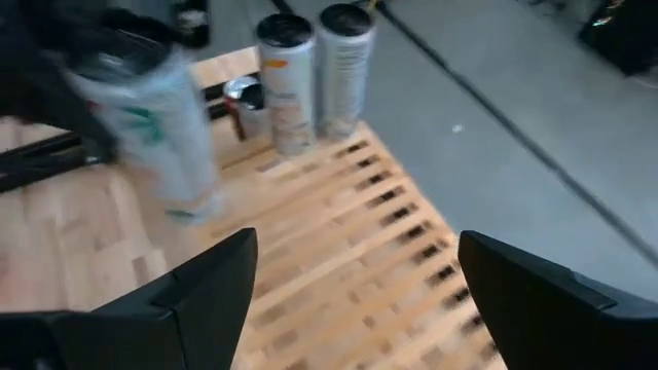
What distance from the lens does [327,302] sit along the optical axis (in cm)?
33.2

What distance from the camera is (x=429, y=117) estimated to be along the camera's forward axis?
1892mm

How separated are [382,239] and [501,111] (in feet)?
6.232

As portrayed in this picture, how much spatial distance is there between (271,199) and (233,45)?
6.741ft

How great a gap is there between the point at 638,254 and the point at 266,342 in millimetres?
1879

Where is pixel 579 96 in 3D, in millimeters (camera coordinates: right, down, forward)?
(1523, -555, 2067)

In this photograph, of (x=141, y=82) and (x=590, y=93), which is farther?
(x=590, y=93)

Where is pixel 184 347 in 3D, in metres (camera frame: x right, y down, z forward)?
(-0.028, 0.031, 0.062)

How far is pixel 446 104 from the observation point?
1.957m

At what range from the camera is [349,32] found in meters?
0.318

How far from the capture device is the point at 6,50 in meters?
0.180

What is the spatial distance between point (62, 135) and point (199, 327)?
0.731m

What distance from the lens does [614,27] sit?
7.160 ft

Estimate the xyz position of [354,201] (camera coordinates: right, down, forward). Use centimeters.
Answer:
(2.2, 2.0, 39.5)

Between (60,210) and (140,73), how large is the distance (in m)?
0.500

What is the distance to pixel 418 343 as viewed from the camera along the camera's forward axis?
12.36 inches

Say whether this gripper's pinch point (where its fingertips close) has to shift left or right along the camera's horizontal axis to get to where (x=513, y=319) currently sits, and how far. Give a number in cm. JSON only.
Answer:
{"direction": "right", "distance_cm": 3.2}

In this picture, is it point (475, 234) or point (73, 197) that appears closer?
point (475, 234)

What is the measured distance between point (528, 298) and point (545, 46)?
2.859 meters

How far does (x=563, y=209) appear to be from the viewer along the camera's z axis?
1613 millimetres

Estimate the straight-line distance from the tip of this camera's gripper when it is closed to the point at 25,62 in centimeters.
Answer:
21.8

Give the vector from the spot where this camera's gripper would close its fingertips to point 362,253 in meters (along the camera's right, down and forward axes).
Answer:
(0.018, 0.055, 0.251)

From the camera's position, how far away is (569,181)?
5.588 feet

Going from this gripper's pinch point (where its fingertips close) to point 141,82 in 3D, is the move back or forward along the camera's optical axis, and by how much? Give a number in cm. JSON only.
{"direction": "forward", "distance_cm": 8.5}

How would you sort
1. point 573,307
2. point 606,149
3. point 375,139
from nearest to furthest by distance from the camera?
point 573,307 → point 375,139 → point 606,149

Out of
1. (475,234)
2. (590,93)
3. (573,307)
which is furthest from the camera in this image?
(590,93)

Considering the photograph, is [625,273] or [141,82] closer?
[141,82]
